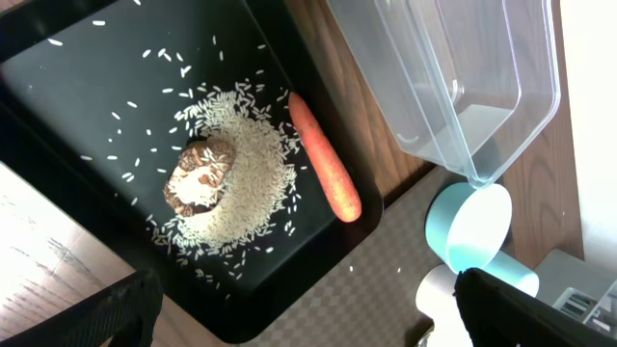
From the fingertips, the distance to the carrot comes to 195 millimetres.
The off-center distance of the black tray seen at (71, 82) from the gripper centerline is 152 millimetres to the left.
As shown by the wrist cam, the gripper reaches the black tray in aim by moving up.
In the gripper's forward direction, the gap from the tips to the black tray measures 132 millimetres.
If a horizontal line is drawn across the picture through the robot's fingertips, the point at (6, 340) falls below it.
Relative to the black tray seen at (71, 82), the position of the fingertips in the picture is lower.
